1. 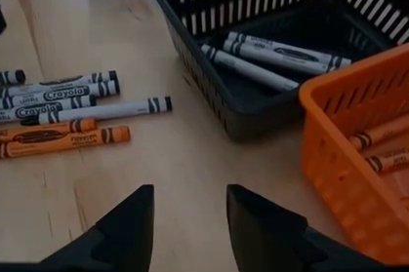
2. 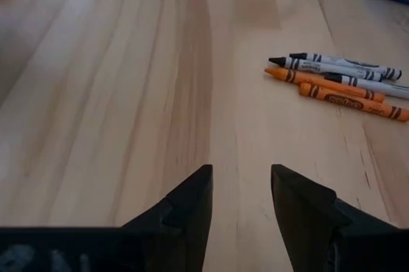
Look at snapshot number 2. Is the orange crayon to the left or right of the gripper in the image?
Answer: right
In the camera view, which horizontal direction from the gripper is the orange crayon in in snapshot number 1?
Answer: left
